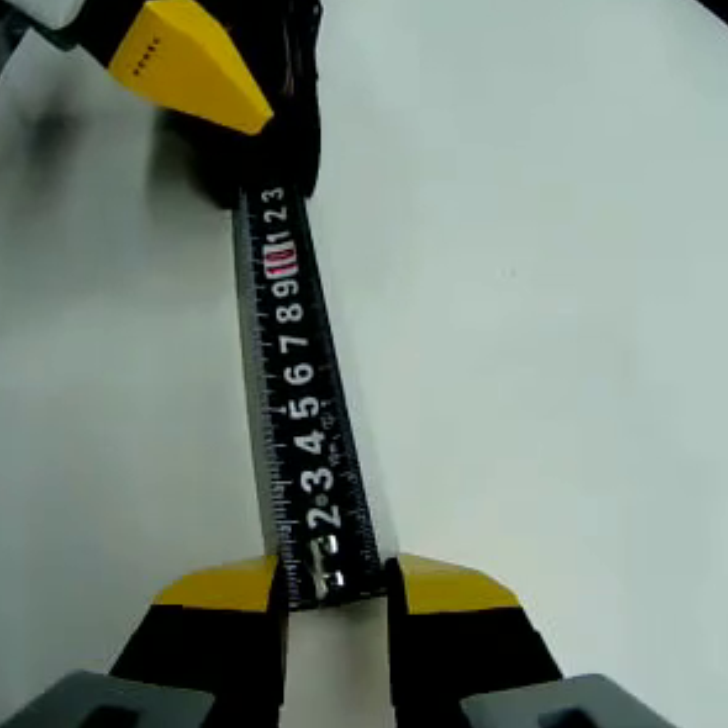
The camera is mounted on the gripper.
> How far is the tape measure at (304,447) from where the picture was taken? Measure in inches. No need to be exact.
About 5 in
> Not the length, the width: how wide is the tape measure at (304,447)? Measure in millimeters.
About 24 mm
